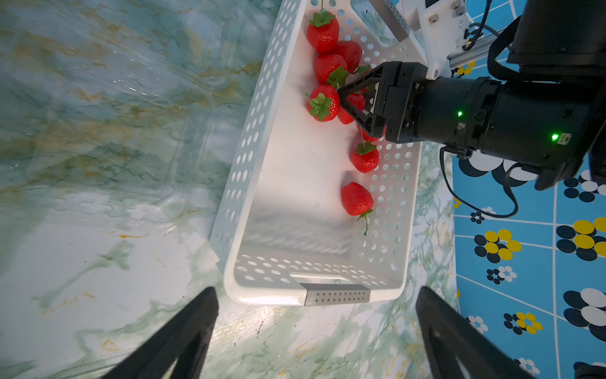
gripper-frame up/down to the red strawberry at 323,101 = up by 2.1 inches
lateral correction for the red strawberry at 323,101 = right
claw tip to the white perforated basket at 297,254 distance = 6.4 inches
